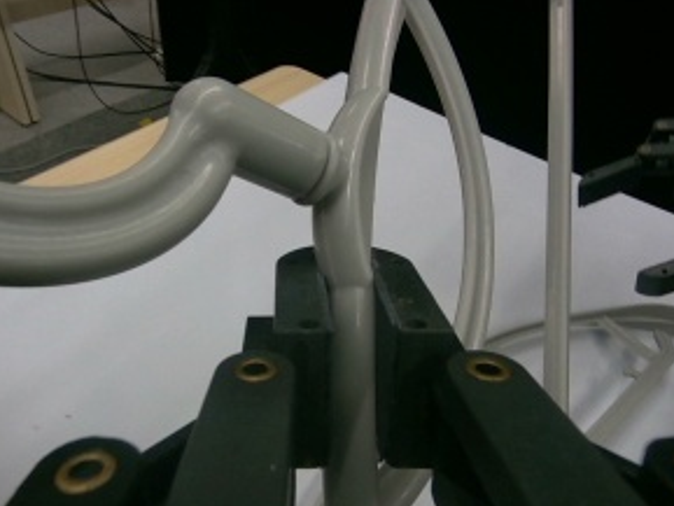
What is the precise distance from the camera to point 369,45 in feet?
0.348

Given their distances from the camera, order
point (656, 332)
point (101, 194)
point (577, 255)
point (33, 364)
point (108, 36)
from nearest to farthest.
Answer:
point (101, 194), point (33, 364), point (656, 332), point (577, 255), point (108, 36)

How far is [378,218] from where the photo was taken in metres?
0.502

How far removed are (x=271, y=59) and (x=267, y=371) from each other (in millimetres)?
1540

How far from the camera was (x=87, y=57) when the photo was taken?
207.2 cm

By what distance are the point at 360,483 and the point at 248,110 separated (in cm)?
6.3

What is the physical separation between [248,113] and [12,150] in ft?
6.126

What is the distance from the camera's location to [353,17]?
1.235 meters

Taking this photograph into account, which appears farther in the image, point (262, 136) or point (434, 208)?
point (434, 208)

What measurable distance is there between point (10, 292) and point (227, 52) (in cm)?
135.3

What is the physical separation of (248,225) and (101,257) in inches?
16.26

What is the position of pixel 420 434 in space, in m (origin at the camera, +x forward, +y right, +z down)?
(0.080, 0.013, 0.028)

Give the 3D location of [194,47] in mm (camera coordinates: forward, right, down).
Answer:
(1561, -450, -647)

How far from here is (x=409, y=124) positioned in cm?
63.5

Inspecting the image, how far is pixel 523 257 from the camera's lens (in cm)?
48.8

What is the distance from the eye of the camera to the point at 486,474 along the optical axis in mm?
57

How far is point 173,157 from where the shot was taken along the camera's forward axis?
0.221ft

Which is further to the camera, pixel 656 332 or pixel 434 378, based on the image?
pixel 656 332

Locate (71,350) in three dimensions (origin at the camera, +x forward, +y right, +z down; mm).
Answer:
(350, -192, 71)

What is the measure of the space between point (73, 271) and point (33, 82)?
2.257 metres

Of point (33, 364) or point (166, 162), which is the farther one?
point (33, 364)

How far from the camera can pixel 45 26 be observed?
2.152 meters

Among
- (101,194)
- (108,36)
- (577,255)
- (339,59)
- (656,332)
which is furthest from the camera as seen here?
(108,36)
